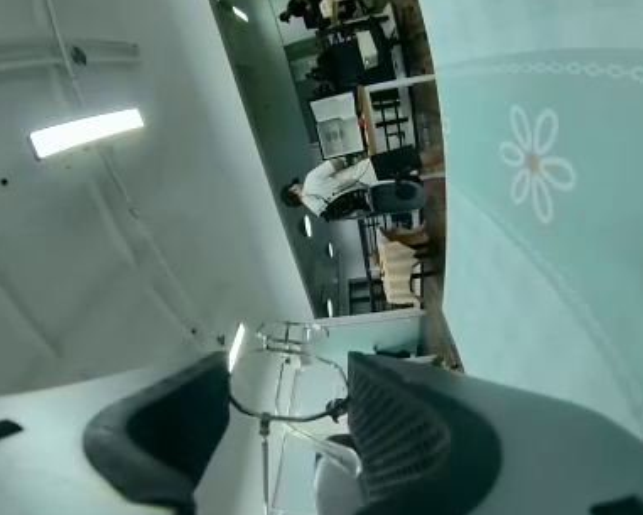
Looking at pixel 120,173 and pixel 265,206, the one further back is pixel 265,206.
Of pixel 73,195 and pixel 307,17, the more remote from the camera is pixel 307,17.
Seen from the camera, pixel 416,346 lies at a depth of 4.48 m.
Of the two, pixel 448,117 and pixel 189,58, the farther is pixel 189,58.
Measured point to point, pixel 73,195 and pixel 307,17 are 3.93 m apart.
A string stretched from pixel 448,117 to pixel 189,58 would measure 3.70 m.
